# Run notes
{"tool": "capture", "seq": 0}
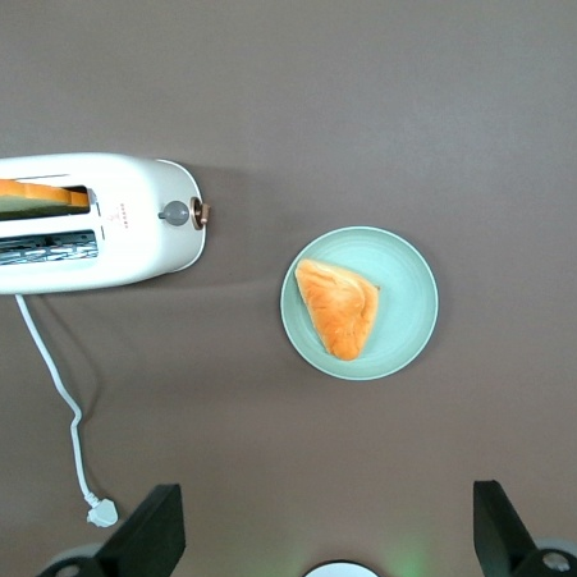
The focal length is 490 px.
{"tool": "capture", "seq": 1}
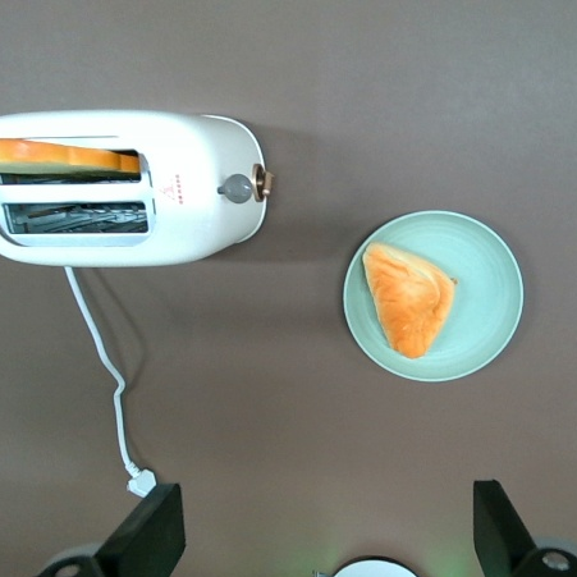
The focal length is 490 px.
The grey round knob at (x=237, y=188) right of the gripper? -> No.
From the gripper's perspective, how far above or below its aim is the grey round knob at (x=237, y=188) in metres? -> Up 0.119 meters.
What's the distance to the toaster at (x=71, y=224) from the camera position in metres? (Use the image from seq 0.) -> 0.467 meters.
